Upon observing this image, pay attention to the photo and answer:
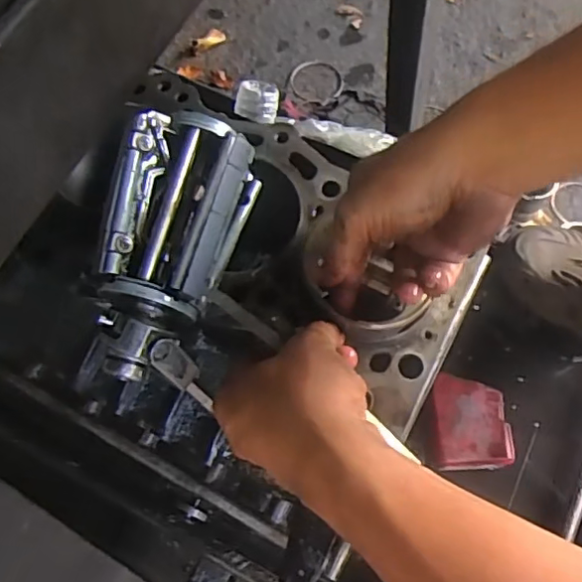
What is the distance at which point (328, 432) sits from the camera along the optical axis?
25.6 centimetres

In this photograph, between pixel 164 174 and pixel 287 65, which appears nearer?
pixel 164 174

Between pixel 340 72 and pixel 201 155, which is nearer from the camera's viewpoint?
pixel 201 155

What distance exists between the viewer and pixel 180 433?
1.873ft

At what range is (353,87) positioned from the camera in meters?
1.101

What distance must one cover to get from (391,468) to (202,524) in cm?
49.6

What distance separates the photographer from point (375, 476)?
238 millimetres

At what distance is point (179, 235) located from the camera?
378mm

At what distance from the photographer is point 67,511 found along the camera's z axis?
2.578 ft

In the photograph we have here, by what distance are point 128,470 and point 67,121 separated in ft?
2.058

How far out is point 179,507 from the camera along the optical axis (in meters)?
0.684

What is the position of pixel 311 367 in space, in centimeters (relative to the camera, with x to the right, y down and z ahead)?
(1.0, 3.8, 29.2)

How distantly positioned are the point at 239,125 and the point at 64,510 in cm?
59.9

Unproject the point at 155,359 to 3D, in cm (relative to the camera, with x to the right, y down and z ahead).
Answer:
(-8.0, 4.0, 35.1)

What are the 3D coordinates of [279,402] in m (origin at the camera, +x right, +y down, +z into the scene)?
(-0.005, 0.053, 0.280)

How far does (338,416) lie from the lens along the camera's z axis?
0.875ft

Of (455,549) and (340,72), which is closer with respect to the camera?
(455,549)

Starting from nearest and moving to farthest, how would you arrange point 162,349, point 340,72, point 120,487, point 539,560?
point 539,560, point 162,349, point 120,487, point 340,72

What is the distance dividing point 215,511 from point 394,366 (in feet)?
1.269

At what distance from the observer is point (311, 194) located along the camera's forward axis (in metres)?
0.433

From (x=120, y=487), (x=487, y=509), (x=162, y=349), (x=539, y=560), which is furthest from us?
(x=120, y=487)

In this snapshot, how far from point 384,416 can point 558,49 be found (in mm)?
225

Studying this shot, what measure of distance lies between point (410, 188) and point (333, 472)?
0.144 m
